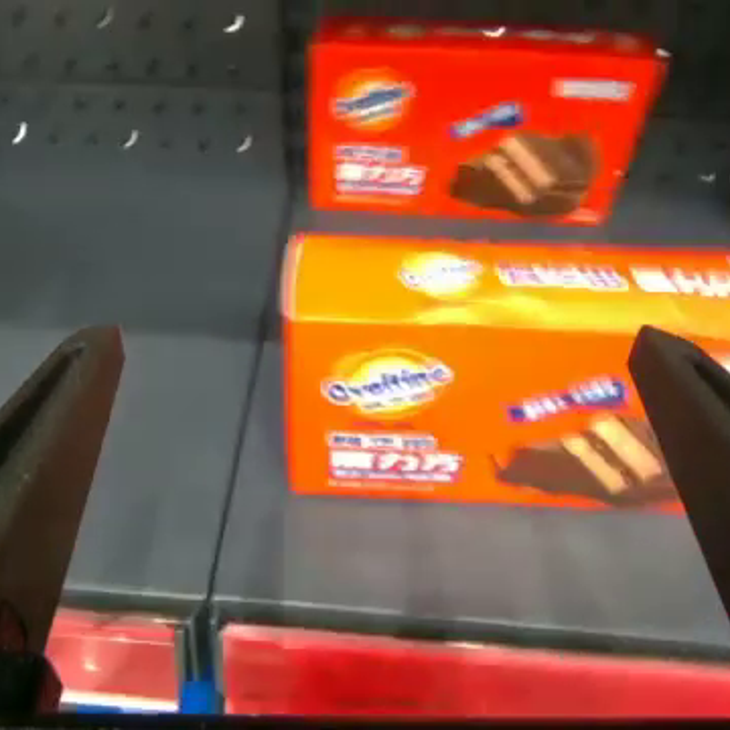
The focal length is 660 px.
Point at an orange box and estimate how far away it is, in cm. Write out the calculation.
Position in the image: (479, 120)
Opposite edges: (311, 110), (639, 131)
Apparent size = √((639 − 311)² + (131 − 110)²) = 329 px
Physical size ≈ 18.8 cm
Distance = focal length × physical size / apparent size = 660 × 18.8 / 329 = 37.7 cm
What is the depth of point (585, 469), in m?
0.250
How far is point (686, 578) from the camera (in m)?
0.251
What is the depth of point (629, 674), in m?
0.229
